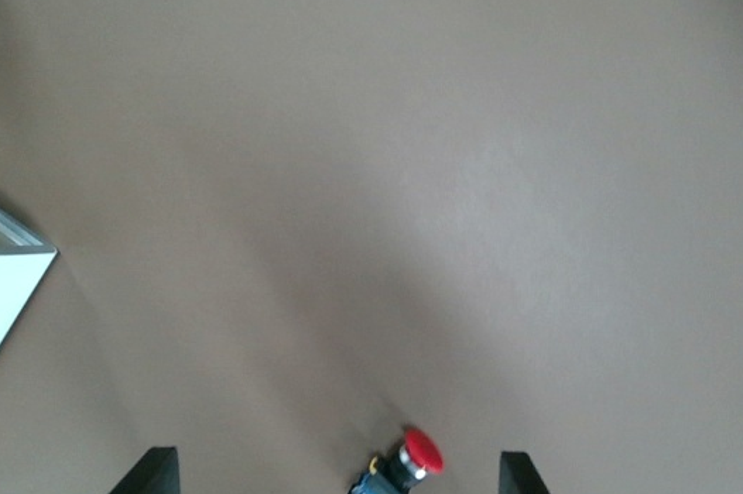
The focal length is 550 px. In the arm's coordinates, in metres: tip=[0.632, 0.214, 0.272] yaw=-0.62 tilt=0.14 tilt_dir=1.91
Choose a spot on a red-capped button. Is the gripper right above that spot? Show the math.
Red-capped button: at (423, 448)
Spot straight below the gripper: (404, 328)
Gap right in the picture ≈ 0.015 m
Gap up in the picture ≈ -0.089 m
Picture right, in the arm's axes = (cos(yaw), sin(yaw)) = (cos(-0.62), sin(-0.62)) = (0.814, -0.581)
Picture up, in the arm's axes = (-sin(yaw), cos(yaw)) = (0.581, 0.814)
Move = gap right × picture right + gap up × picture up = 0.015 × (0.814, -0.581) + (-0.089) × (0.581, 0.814) = (-0.039, -0.081) m
Goal = tip + move = (0.632, 0.214) + (-0.039, -0.081) = (0.593, 0.133) m
Length of the move = √((-0.039)² + (-0.081)²) = 0.090 m
Lined up (within 0.02 m)? 0.090 ≥ 0.02, so no
